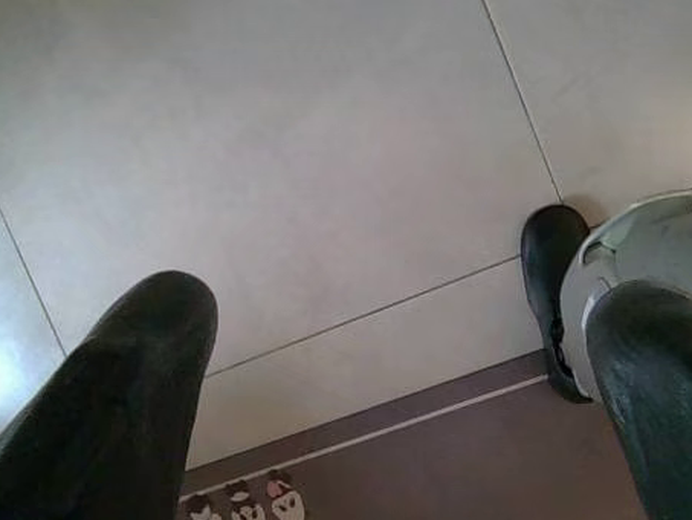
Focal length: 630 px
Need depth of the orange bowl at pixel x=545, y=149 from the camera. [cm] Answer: Not visible
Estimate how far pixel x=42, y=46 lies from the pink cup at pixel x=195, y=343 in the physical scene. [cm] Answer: Not in view
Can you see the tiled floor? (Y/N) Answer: Y
